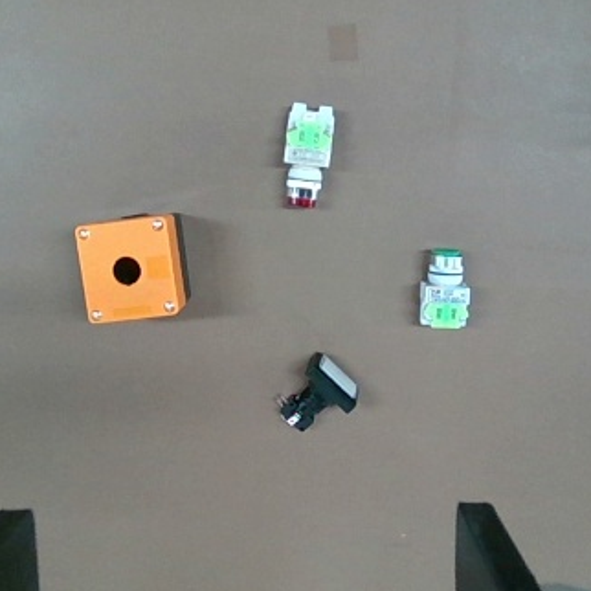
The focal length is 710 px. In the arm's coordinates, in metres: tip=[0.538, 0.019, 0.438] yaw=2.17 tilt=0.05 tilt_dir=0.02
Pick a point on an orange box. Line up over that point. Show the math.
Orange box: at (127, 270)
Where the gripper would land: (298, 259)
Error right in the image ~ -0.130 m
Error up in the image ~ 0.001 m
Image right, in the arm's axes = (cos(yaw), sin(yaw)) = (cos(2.17), sin(2.17)) = (-0.564, 0.826)
Image up, in the arm's axes = (-sin(yaw), cos(yaw)) = (-0.826, -0.564)
Move = error right * image right + error up * image up = -0.130 * (-0.564, 0.826) + 0.001 * (-0.826, -0.564) = (0.072, -0.108) m
New position = tip + move = (0.538, 0.019) + (0.072, -0.108) = (0.610, -0.089) m
Distance to move = sqrt(0.072**2 + (-0.108)**2) = 0.130 m
Lined up before moving (within 0.02 m)? 0.130 >= 0.02, so no
